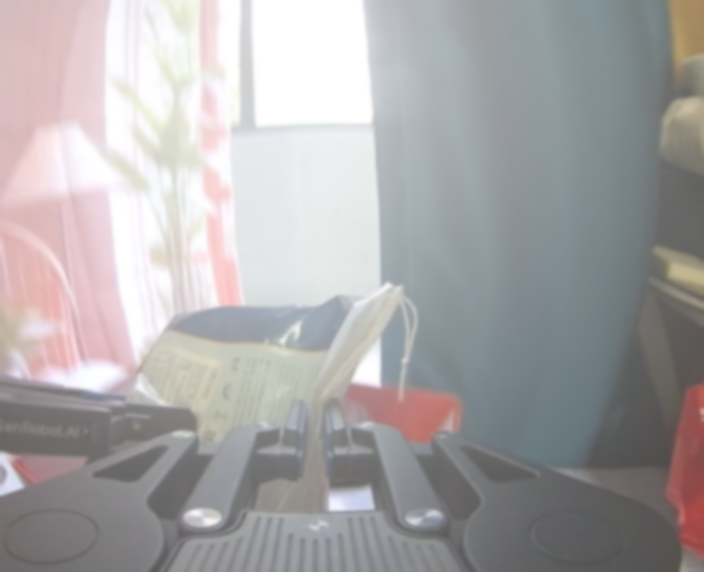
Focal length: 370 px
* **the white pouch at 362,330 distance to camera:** 14.4 centimetres.
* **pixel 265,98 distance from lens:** 183.0 centimetres.
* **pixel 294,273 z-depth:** 202.0 centimetres.
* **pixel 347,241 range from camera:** 197.0 centimetres.
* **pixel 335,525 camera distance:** 5.2 centimetres.
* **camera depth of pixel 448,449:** 7.8 centimetres.
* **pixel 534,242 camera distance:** 31.1 centimetres.
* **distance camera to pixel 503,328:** 35.3 centimetres.
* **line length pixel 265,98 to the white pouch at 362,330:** 203.5 centimetres.
